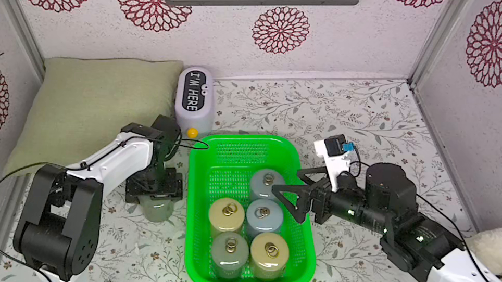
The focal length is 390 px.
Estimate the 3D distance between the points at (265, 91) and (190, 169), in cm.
42.6
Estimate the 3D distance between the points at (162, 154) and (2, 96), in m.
0.57
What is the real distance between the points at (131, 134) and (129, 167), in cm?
7.3
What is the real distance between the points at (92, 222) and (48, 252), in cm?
6.4
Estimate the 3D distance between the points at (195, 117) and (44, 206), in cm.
56.0
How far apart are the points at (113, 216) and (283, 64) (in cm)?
69.7
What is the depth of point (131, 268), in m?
0.87
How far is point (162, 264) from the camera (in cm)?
87.4
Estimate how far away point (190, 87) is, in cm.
107.8
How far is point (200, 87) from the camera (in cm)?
107.8
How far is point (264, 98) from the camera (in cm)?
120.4
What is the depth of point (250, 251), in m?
0.81
